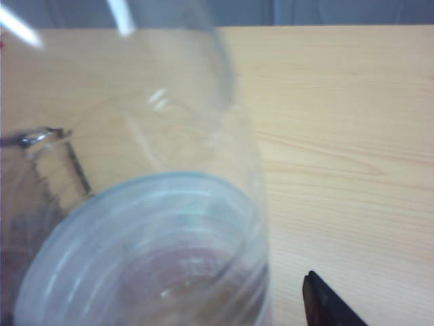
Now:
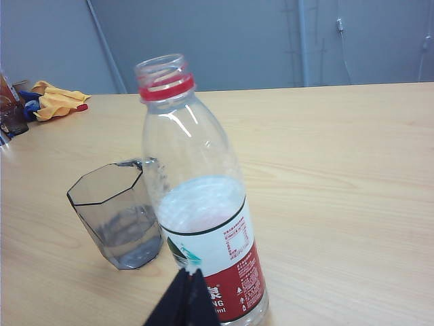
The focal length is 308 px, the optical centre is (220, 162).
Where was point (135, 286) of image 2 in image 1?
out of view
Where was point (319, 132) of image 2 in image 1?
[316, 87]
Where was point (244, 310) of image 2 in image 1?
out of view
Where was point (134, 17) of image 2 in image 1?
out of view
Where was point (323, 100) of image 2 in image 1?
[315, 44]
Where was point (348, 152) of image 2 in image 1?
[362, 118]
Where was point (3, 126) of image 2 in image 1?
out of view
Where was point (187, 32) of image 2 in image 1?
out of view
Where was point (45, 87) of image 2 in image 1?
out of view
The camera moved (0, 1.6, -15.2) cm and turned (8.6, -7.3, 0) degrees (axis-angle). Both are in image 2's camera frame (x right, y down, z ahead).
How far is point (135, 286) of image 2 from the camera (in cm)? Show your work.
Same point in image 1: out of view, so can't triangulate
Depth ≈ 32.8 cm
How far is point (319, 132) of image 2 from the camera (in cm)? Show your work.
Same point in image 1: (316, 87)
Lens distortion: small
With the camera's turn undone = (316, 87) rotated by (-8.6, 7.3, 0) degrees = (358, 132)
Shift in x = 358 - 319 = 39 px
Pixels from centre = 358 - 220 = 138 px
Depth = (focal length · move right - pixels from centre · move ahead) / shift = (308 · 0 - 138 · (-15.2)) / 39 = (0 - (-2097.6)) / 39 = 2097.6 / 39 = 53.8 cm
